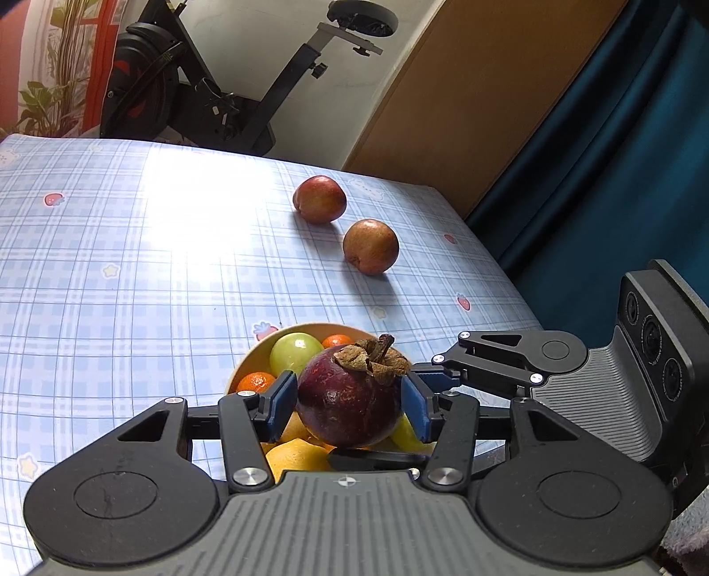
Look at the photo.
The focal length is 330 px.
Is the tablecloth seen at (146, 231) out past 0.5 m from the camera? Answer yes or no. no
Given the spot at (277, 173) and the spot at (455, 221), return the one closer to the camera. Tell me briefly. The spot at (277, 173).
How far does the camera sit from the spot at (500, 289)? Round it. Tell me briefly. It's 0.52 m away.
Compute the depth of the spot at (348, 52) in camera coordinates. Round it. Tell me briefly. 0.98 m, roughly.
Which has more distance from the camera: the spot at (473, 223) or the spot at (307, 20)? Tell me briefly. The spot at (307, 20) is further away.
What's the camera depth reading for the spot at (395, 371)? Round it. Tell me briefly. The camera is 0.14 m from the spot at (395, 371).
